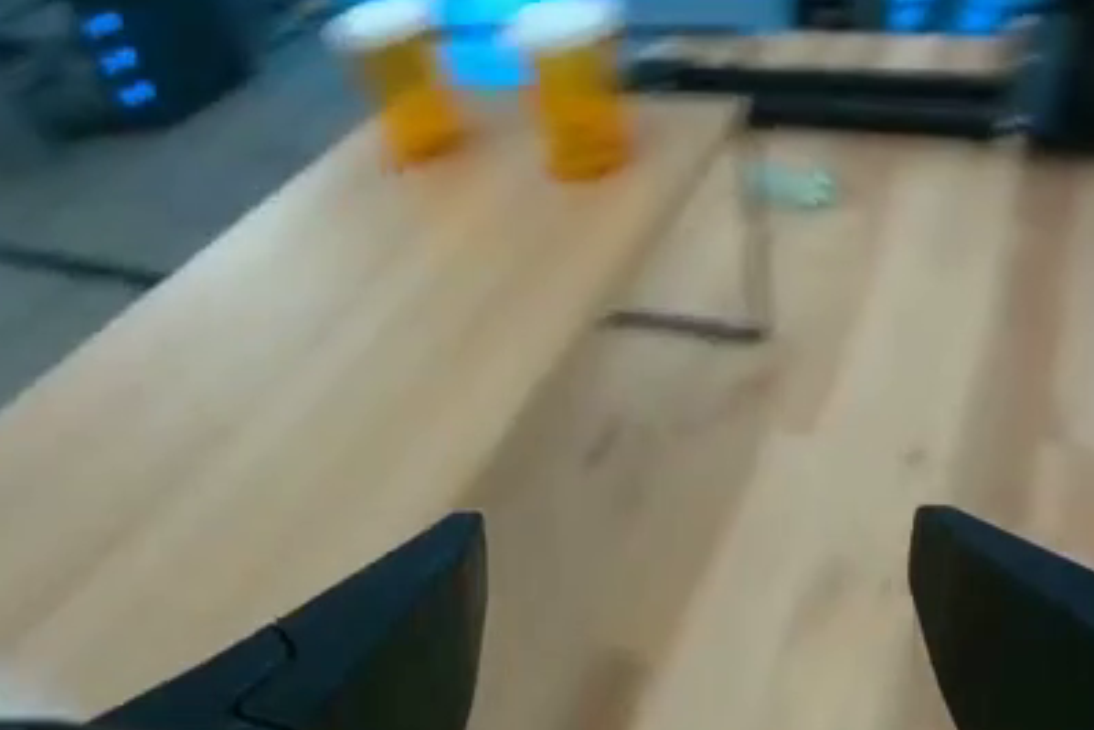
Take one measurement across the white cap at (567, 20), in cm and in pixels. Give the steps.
Actual size ≈ 4.8 cm
Opposite edges: (507, 31), (621, 12)
Size in the image = √((621 − 507)² + (31 − 12)²) = 116 px
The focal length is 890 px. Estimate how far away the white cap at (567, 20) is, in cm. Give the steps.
Depth = focal length × actual size / size in the image = 890 × 4.8 / 116 = 36.8 cm
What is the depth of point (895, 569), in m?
0.397
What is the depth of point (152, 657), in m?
0.236
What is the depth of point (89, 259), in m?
2.333
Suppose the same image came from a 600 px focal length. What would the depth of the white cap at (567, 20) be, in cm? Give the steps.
Depth = focal length × actual size / size in the image = 600 × 4.8 / 116 = 24.8 cm
